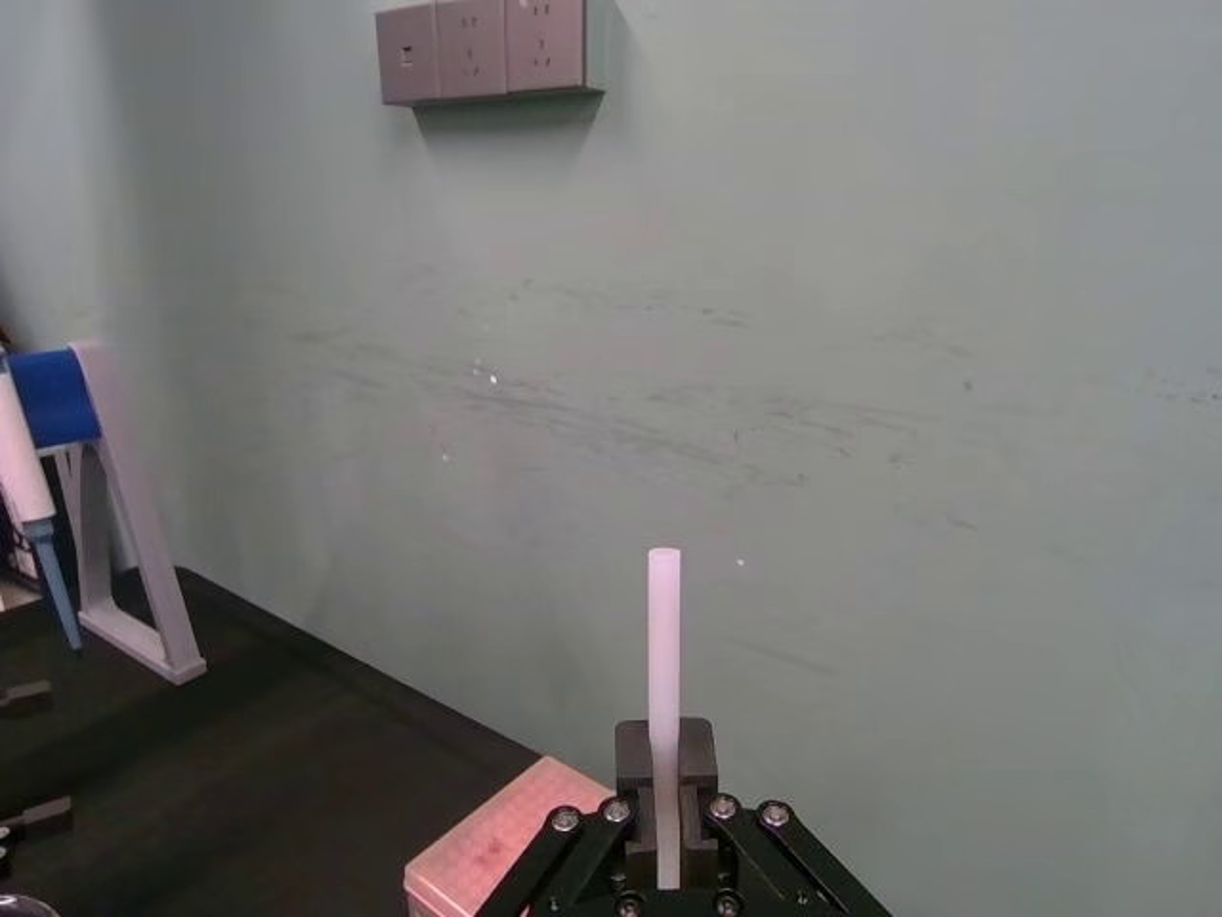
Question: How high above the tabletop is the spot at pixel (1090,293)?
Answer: Approx. 34.5 centimeters.

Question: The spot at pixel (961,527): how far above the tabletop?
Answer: Approx. 15.1 centimeters.

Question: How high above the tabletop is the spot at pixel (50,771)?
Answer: Approx. 0.0 centimeters.

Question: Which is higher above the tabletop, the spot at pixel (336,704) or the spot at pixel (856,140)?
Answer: The spot at pixel (856,140).

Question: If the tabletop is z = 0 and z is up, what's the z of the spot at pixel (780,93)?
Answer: Approx. 48.2 centimeters.

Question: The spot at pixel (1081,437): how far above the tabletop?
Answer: Approx. 24.2 centimeters.

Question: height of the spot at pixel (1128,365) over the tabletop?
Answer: Approx. 29.8 centimeters.

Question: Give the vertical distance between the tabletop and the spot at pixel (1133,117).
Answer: Approx. 45.8 centimeters.

